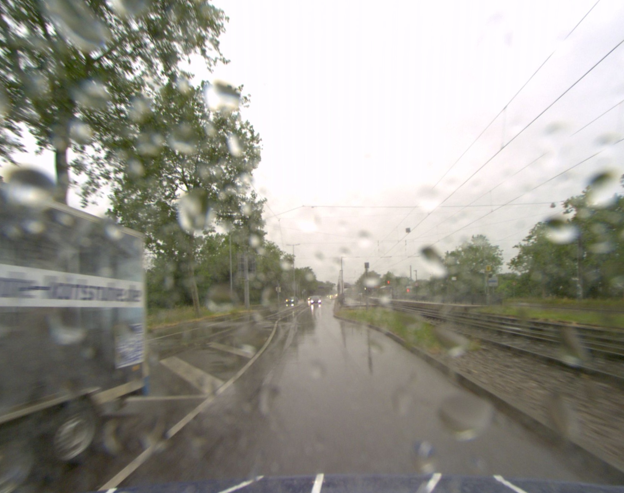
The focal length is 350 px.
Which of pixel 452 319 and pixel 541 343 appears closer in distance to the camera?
pixel 541 343

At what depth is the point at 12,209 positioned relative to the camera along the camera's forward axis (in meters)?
3.18

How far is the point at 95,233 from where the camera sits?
13.6 ft

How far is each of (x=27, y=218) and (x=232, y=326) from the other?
54.5 ft

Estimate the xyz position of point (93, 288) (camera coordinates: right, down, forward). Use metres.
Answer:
(-2.50, 0.50, 4.02)

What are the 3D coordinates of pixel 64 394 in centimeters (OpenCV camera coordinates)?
(-248, 149, 336)

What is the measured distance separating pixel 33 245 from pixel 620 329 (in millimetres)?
15861

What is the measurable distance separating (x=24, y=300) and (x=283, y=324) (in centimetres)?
1796

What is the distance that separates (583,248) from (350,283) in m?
28.1

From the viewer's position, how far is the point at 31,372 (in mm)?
3063

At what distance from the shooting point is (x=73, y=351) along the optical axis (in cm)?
358

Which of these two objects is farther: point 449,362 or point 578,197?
point 578,197

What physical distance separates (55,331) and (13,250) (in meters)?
0.84

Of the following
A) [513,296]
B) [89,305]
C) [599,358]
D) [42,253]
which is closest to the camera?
[42,253]

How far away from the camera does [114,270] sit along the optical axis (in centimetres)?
438

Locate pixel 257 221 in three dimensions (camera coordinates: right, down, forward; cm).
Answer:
(-386, -163, 2563)

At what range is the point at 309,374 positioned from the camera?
282 inches

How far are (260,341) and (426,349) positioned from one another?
7.07 m

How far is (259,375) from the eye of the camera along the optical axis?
7285mm

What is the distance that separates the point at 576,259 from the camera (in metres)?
42.5

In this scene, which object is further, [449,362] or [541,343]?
[541,343]

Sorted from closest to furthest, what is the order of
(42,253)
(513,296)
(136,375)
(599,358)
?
(42,253)
(136,375)
(599,358)
(513,296)

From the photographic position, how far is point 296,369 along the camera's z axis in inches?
303
